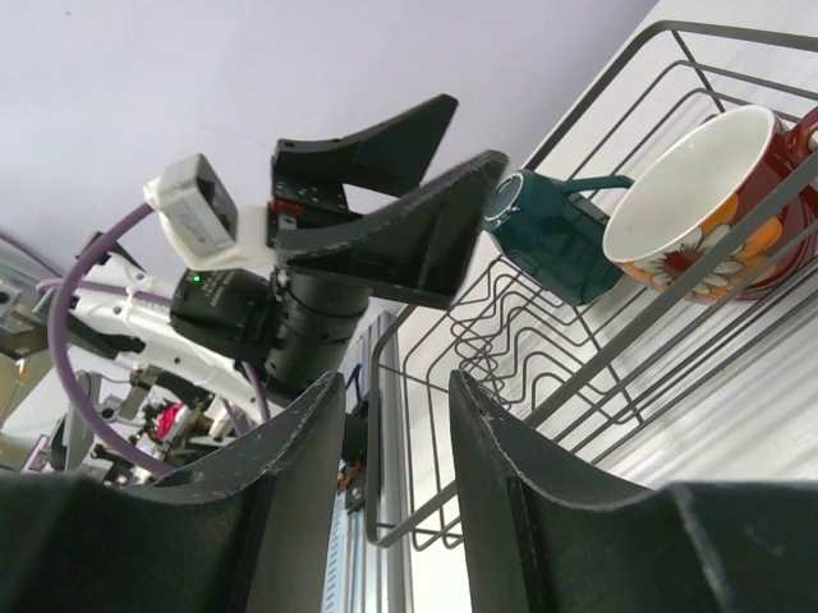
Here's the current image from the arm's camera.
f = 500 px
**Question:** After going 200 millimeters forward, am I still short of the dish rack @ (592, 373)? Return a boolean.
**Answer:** false

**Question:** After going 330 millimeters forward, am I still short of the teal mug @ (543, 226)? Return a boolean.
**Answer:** false

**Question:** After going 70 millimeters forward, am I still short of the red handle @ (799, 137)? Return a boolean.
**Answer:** true

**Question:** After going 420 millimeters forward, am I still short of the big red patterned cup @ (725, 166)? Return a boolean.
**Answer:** false

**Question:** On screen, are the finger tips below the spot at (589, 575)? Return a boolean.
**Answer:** false

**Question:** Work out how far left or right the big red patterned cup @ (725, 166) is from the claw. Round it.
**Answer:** 20 centimeters to the right

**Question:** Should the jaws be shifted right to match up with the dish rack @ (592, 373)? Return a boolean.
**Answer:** true

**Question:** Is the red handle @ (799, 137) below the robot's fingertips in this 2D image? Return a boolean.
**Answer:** false

